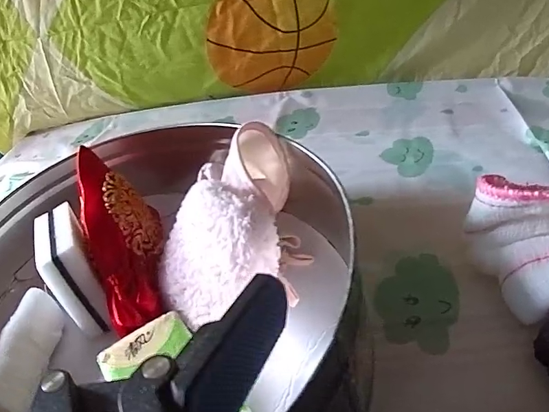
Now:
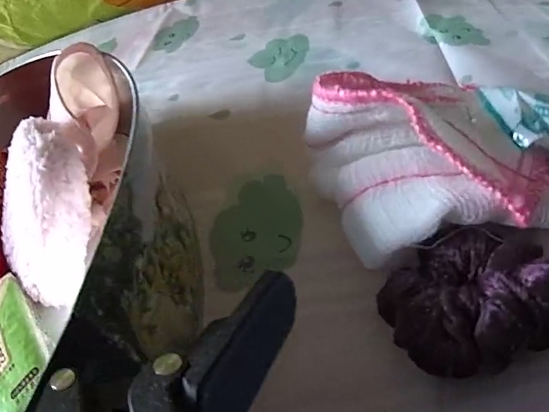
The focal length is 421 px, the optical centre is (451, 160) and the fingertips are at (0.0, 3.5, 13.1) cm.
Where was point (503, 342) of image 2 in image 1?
out of view
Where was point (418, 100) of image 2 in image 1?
out of view
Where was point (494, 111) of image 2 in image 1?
out of view
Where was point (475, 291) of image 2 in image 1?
out of view
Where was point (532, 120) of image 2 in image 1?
out of view
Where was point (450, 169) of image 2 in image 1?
out of view
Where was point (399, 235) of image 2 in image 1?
out of view
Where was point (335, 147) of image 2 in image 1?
[492, 233]
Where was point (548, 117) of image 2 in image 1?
out of view
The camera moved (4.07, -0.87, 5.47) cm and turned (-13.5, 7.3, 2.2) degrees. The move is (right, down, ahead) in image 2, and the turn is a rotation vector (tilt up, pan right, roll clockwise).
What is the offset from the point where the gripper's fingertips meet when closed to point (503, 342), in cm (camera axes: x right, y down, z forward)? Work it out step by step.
In image 1: out of view, so can't triangulate
Estimated depth ≈ 11.3 cm
Right of the camera ≈ 1.5 cm
Down from the camera ≈ 5.3 cm
From the fingertips = (right, down, depth) - fingertips = (1.5, 5.3, 11.3) - (0.0, 3.5, 13.1) = (1.5, 1.8, -1.8) cm
Is that point where the fingertips would close? maybe
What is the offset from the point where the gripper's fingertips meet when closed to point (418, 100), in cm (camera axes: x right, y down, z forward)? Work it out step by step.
In image 1: out of view, so can't triangulate
Estimated depth ≈ 14.3 cm
Right of the camera = (x - centre x) · depth / focal length = (418 - 451) · 14.3 / 421 = -1.1 cm
Down from the camera = (y - centre y) · depth / focal length = (100 - 160) · 14.3 / 421 = -2.0 cm
From the fingertips = (right, down, depth) - fingertips = (-1.1, -2.0, 14.3) - (0.0, 3.5, 13.1) = (-1.1, -5.5, 1.2) cm
Is that point where the fingertips would close? no
